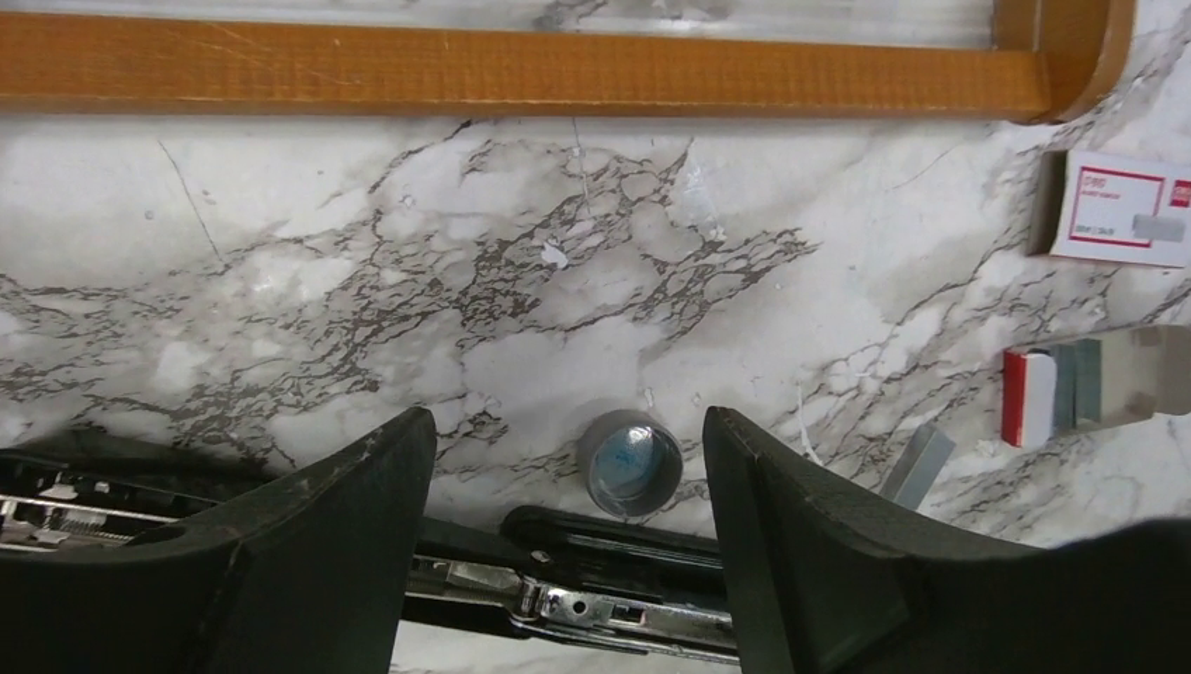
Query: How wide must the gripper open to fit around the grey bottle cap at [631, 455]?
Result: 3.2 cm
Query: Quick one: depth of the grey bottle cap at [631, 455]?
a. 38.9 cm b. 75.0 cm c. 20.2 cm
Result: c.
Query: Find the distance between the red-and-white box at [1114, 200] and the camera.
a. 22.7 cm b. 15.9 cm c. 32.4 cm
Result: a.
